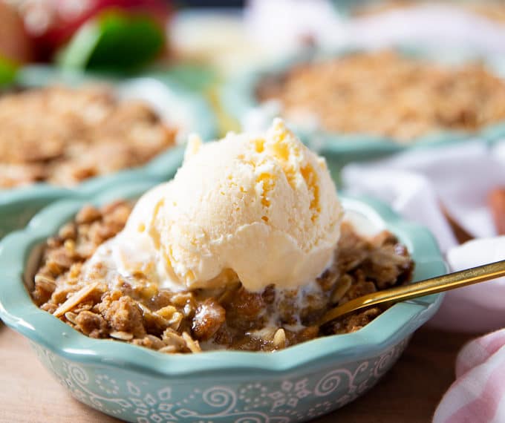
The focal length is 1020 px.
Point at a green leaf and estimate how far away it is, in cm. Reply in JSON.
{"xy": [114, 43], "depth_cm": 54.6}
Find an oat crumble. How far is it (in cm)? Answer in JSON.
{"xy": [203, 305], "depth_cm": 28.9}
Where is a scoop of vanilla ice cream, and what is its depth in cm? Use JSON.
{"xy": [237, 215], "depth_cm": 29.0}
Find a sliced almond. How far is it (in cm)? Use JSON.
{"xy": [76, 299], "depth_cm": 28.8}
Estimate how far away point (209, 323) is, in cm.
28.1
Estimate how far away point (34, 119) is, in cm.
45.6
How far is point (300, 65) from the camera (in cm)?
55.0
